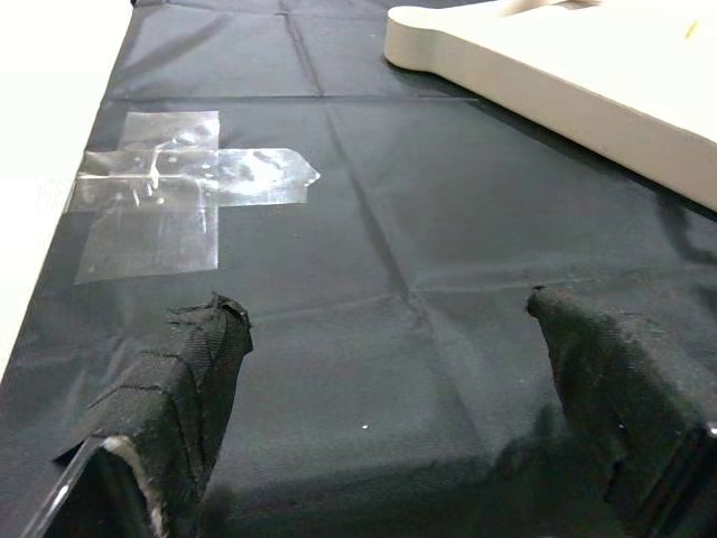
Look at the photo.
<question>Can you tell how far pixel (x=233, y=326) is from the camera? In centimeters, please. A rough figure will do. Return JSON.</question>
<answer>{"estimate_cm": 9}</answer>
<question>Can you tell how far pixel (x=139, y=204) is from the camera? In centimeters, please. A rough figure will do. Return JSON.</question>
<answer>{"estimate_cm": 22}</answer>
<question>Can you tell how far pixel (x=257, y=469) is from the camera? In centimeters, please. A rough figure will do. Return JSON.</question>
<answer>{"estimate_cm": 14}</answer>
<question>Can you tell how far pixel (x=538, y=409) is from the camera? In centimeters, please. A rough figure will do. Return JSON.</question>
<answer>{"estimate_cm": 16}</answer>
<question>Can you tell how far pixel (x=542, y=232) is from the camera? In centimeters, please. A rough figure will do. Return JSON.</question>
<answer>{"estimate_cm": 24}</answer>
<question>Can you tell how far pixel (x=444, y=194) is from the camera? In centimeters, please. A rough figure will do. Return JSON.</question>
<answer>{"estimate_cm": 26}</answer>
<question>Report the depth value at pixel (x=290, y=345). In centimeters, please. A rough figure will do. Return JSON.</question>
<answer>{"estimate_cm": 17}</answer>
<question>Using depth, how far is pixel (x=290, y=345) from pixel (x=139, y=204)? In centimeters, please. A rough figure will do. Return JSON.</question>
<answer>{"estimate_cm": 12}</answer>
